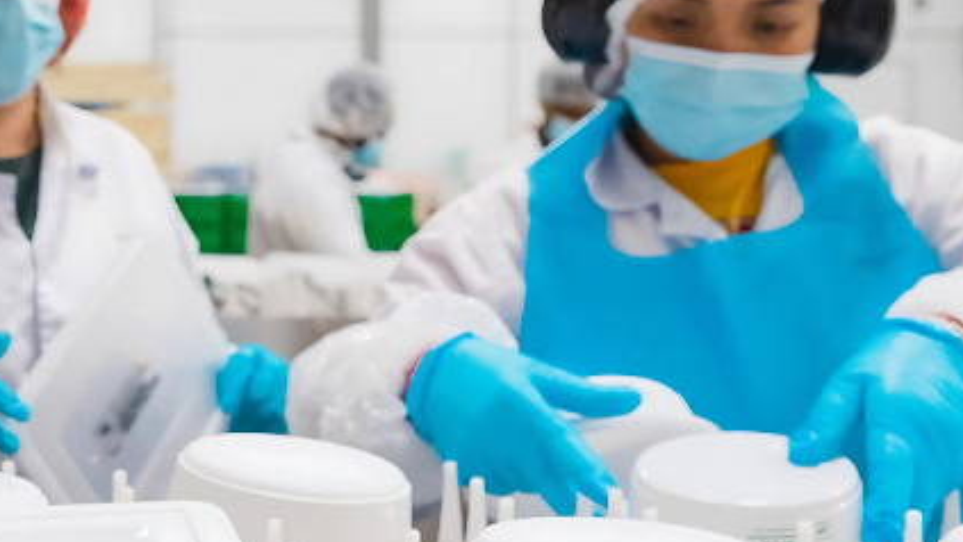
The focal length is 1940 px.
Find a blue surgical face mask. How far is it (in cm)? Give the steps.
Location: (711, 96)
Opposite edges: (622, 94), (807, 99)
Size in the image = √((807 − 622)² + (99 − 94)²) = 185 px
True size ≈ 13.3 cm
Distance from the camera = focal length × true size ÷ size in the image = 1940 × 13.3 ÷ 185 = 139.5 cm
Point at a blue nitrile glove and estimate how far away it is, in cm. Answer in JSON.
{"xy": [904, 429], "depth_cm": 114.1}
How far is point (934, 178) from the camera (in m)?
1.441
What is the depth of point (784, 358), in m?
1.443
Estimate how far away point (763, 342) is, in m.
1.439
